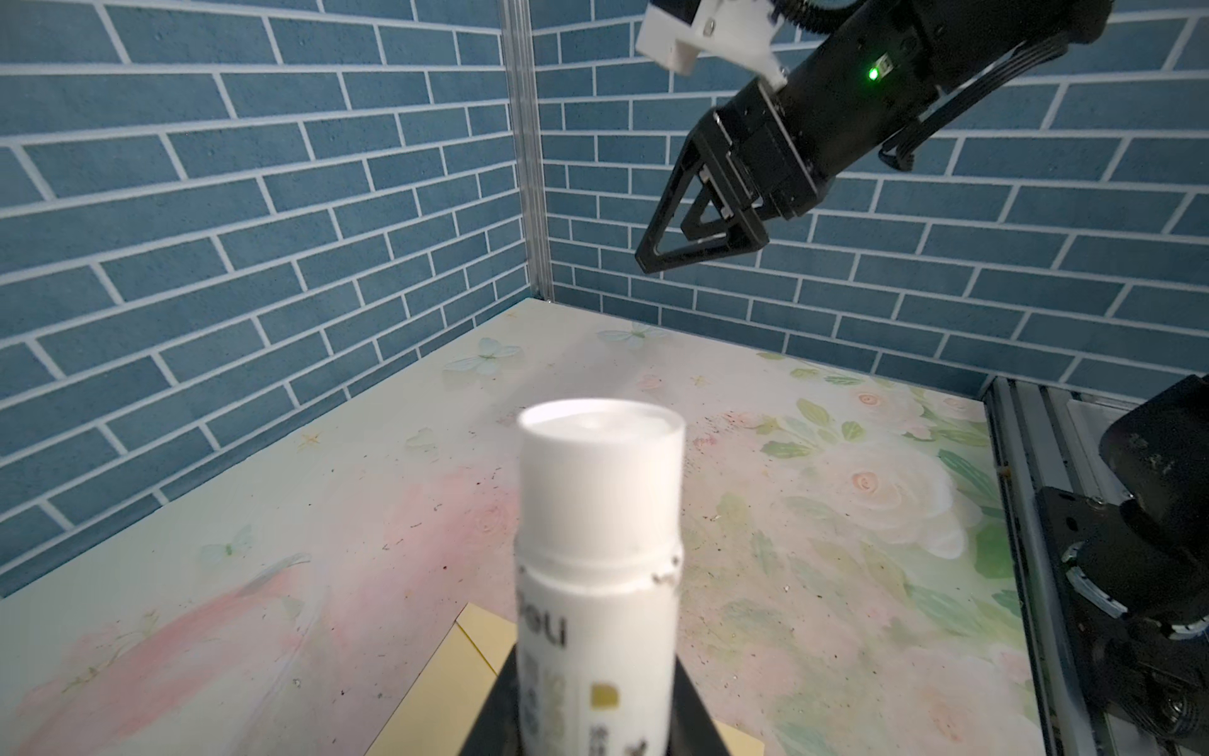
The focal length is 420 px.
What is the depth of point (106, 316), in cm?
38.1
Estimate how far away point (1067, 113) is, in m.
0.410
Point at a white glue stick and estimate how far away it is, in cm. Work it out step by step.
Pixel: (602, 720)
Endpoints: (516, 576), (680, 578)
Span in pixels = √((680 - 516)² + (578 - 576)²) = 164 px
Actual span ≈ 2.3 cm
Depth = focal length · actual span / span in pixels = 420 · 2.3 / 164 = 5.9 cm
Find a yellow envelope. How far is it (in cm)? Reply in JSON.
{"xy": [430, 722], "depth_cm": 27.5}
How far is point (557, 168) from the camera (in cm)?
73.1
